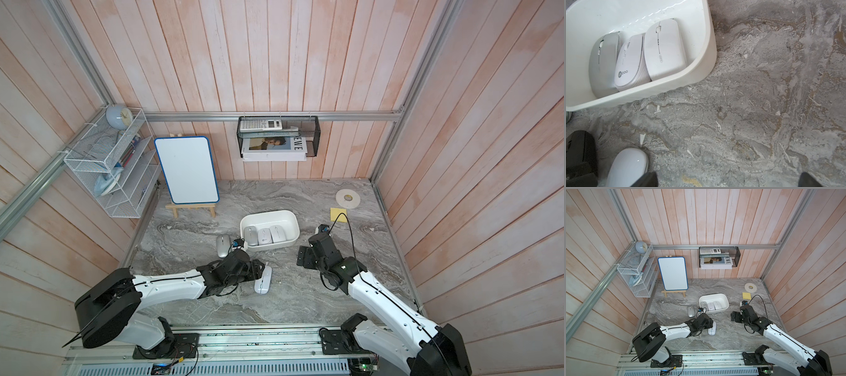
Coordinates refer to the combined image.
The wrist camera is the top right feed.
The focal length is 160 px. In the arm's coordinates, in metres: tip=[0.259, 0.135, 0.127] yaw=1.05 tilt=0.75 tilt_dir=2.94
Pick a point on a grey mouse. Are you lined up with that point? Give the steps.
Grey mouse: pixel (604, 64)
Going straight down, the gripper lands at: (753, 154)
Offset right in the picture: about -0.243 m
Offset up in the picture: about 0.126 m
Picture right, in the arm's axes = (cos(yaw), sin(yaw)) = (cos(1.05), sin(1.05)) = (0.498, 0.867)
Picture up, in the arm's axes = (-sin(yaw), cos(yaw)) = (-0.867, 0.498)
Move = offset right * picture right + offset up * picture up = -0.243 * (0.498, 0.867) + 0.126 * (-0.867, 0.498) = (-0.230, -0.148) m
New position = tip + move = (0.259, 0.135) + (-0.230, -0.148) = (0.029, -0.013) m
Distance to move = sqrt((-0.230)^2 + (-0.148)^2) = 0.274 m
Lined up (within 0.02 m)? 0.274 >= 0.02, so no
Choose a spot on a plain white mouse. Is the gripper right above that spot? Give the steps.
Plain white mouse: pixel (665, 49)
Going straight down, the gripper lands at: (753, 154)
Offset right in the picture: about -0.118 m
Offset up in the picture: about 0.132 m
Picture right, in the arm's axes = (cos(yaw), sin(yaw)) = (cos(1.05), sin(1.05)) = (0.498, 0.867)
Picture up, in the arm's axes = (-sin(yaw), cos(yaw)) = (-0.867, 0.498)
Move = offset right * picture right + offset up * picture up = -0.118 * (0.498, 0.867) + 0.132 * (-0.867, 0.498) = (-0.173, -0.037) m
New position = tip + move = (0.259, 0.135) + (-0.173, -0.037) = (0.086, 0.098) m
Distance to move = sqrt((-0.173)^2 + (-0.037)^2) = 0.177 m
Lined up (within 0.02 m)? 0.177 >= 0.02, so no
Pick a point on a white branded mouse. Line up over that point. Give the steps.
White branded mouse: pixel (630, 64)
Going straight down, the gripper lands at: (753, 154)
Offset right in the picture: about -0.175 m
Offset up in the picture: about 0.115 m
Picture right, in the arm's axes = (cos(yaw), sin(yaw)) = (cos(1.05), sin(1.05)) = (0.498, 0.867)
Picture up, in the arm's axes = (-sin(yaw), cos(yaw)) = (-0.867, 0.498)
Move = offset right * picture right + offset up * picture up = -0.175 * (0.498, 0.867) + 0.115 * (-0.867, 0.498) = (-0.187, -0.094) m
New position = tip + move = (0.259, 0.135) + (-0.187, -0.094) = (0.072, 0.041) m
Distance to move = sqrt((-0.187)^2 + (-0.094)^2) = 0.209 m
Lined up to begin with (within 0.02 m)? 0.209 >= 0.02, so no
